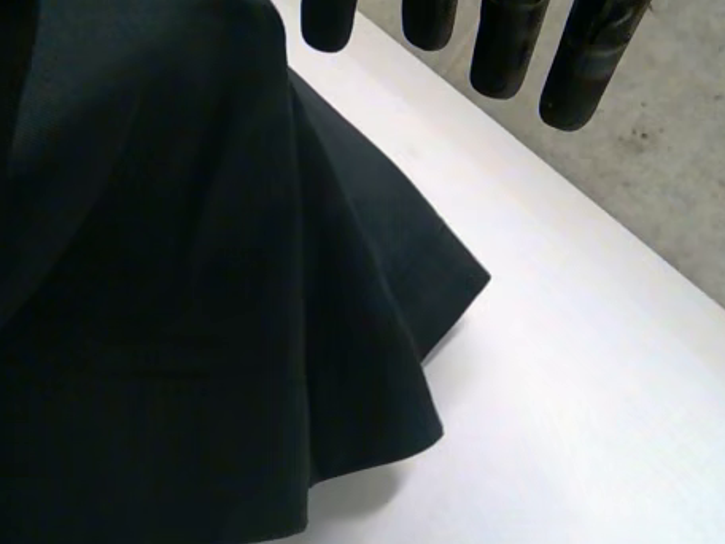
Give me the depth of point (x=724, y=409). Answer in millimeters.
It's 507 millimeters away.
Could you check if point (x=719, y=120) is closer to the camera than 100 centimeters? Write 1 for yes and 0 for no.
1
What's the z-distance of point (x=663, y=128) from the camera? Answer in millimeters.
The camera is 617 millimeters from point (x=663, y=128).
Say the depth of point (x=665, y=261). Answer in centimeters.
That's 64 centimeters.
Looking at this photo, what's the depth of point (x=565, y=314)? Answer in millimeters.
Roughly 474 millimeters.
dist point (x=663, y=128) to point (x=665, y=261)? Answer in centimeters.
That's roughly 13 centimeters.
